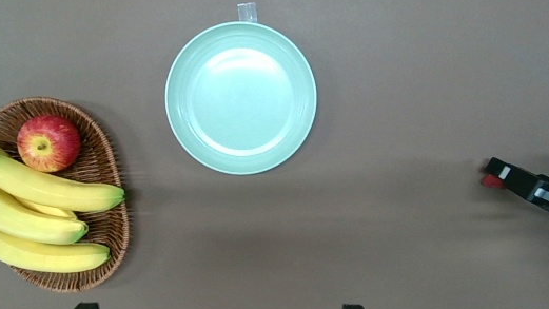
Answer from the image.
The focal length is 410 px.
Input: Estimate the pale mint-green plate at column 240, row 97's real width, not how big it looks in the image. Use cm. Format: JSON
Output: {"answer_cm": 19.9}
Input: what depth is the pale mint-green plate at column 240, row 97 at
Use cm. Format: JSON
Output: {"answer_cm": 54.9}
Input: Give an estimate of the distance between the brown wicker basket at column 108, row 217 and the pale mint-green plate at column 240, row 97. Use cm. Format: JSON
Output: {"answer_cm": 25.5}
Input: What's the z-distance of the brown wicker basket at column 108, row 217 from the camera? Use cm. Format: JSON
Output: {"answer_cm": 58.2}
